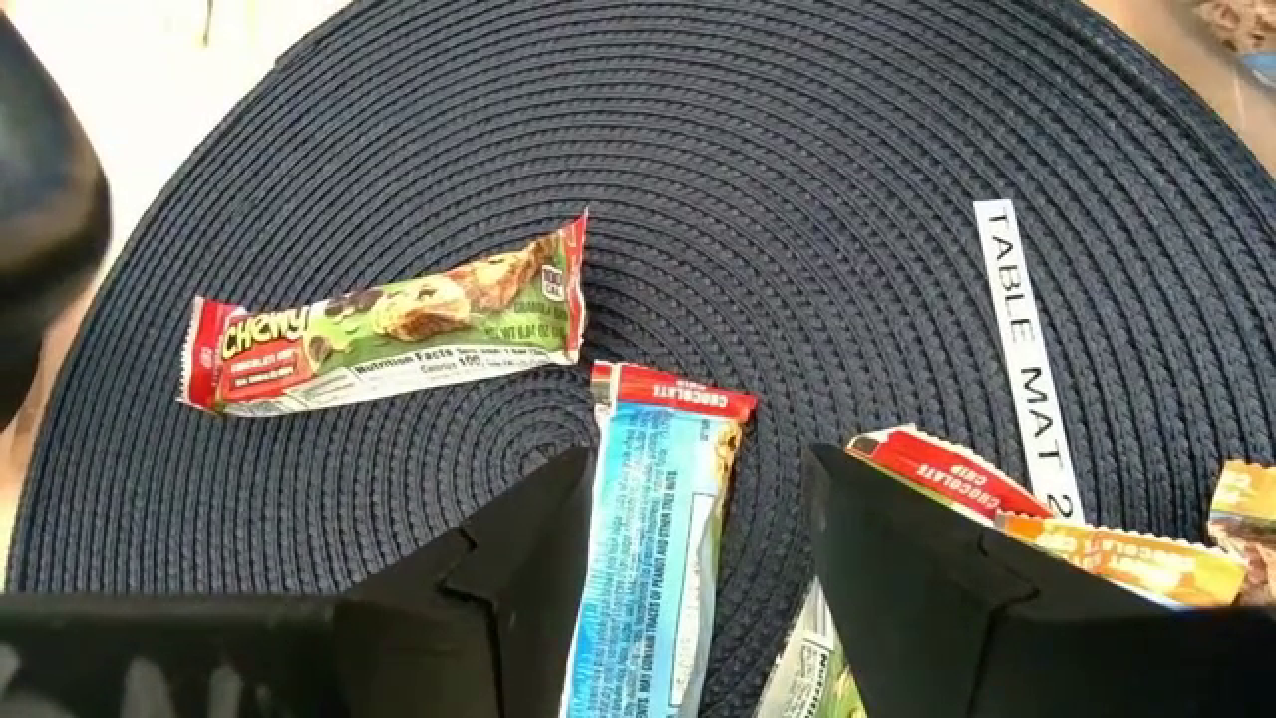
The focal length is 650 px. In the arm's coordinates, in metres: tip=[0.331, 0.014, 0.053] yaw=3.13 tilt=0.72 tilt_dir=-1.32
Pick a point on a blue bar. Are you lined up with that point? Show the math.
Blue bar: at (658, 539)
Going straight down, the gripper lands at: (731, 511)
Offset right in the image ≈ -0.016 m
Offset up in the image ≈ -0.007 m
Image right, in the arm's axes = (cos(yaw), sin(yaw)) = (cos(3.13), sin(3.13)) = (-1.000, 0.012)
Image up, in the arm's axes = (-sin(yaw), cos(yaw)) = (-0.012, -1.000)
Move = offset right × image right + offset up × image up = -0.016 × (-1.000, 0.012) + (-0.007) × (-0.012, -1.000) = (0.016, 0.007) m
Target = tip + move = (0.331, 0.014) + (0.016, 0.007) = (0.347, 0.021) m
Length of the move = √(0.016² + 0.007²) = 0.017 m
Lined up (within 0.02 m)? 0.017 < 0.02, so yes
